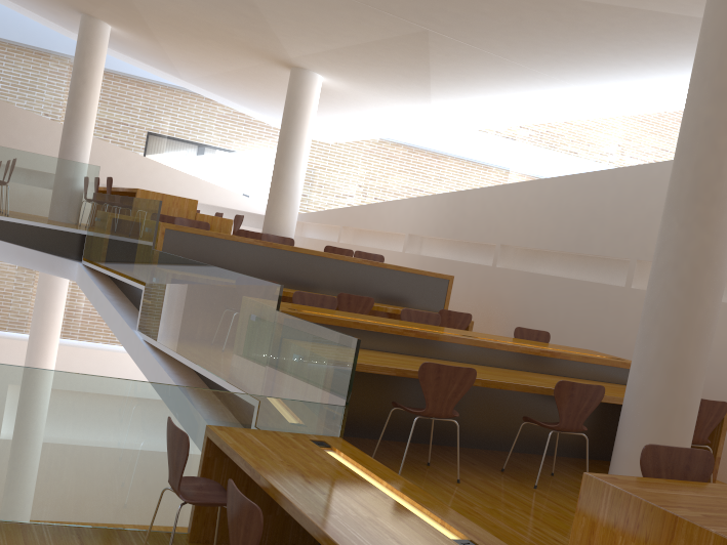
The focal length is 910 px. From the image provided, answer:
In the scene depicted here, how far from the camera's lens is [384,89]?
456 inches

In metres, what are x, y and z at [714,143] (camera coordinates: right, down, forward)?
(2.01, -0.73, 5.34)

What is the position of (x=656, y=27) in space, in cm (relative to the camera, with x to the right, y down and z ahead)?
(221, -185, 704)

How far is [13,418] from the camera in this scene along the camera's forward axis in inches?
169

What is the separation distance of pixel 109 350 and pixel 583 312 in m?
9.07

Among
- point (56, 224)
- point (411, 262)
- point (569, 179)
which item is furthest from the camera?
point (411, 262)

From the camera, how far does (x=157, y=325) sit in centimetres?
785

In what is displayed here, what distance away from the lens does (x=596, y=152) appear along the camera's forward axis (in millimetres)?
9338

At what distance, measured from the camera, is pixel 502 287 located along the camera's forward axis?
33.4ft

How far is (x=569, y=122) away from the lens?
9809mm

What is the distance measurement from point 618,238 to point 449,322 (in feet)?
5.81

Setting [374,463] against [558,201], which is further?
[558,201]

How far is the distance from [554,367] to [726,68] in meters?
2.50

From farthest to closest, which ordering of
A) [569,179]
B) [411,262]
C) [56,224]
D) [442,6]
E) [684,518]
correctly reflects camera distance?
[411,262], [56,224], [569,179], [442,6], [684,518]

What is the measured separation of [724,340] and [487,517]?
11.6 ft

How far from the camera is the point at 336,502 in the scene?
359 centimetres

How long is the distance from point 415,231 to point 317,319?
6.33m

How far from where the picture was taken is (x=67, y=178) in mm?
10349

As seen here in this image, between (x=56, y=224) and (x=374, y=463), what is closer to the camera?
(x=374, y=463)

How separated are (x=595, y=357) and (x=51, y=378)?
4.27 metres

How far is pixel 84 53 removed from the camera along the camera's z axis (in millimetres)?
12803

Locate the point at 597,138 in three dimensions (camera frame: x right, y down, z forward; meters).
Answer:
(2.36, -1.35, 9.36)

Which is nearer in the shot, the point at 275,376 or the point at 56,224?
the point at 275,376
